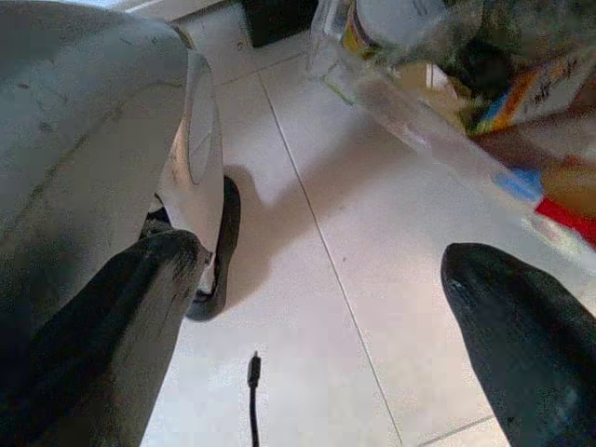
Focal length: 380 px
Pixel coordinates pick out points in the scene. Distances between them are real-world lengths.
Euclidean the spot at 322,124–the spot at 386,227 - 6.9 inches
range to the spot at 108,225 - 4.2 inches
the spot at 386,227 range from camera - 21.4 inches
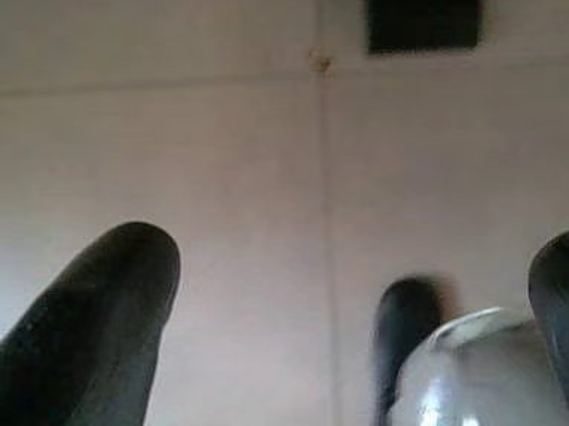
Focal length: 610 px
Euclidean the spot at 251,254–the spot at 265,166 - 3.7 inches
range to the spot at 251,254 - 25.7 inches
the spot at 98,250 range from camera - 3.6 inches
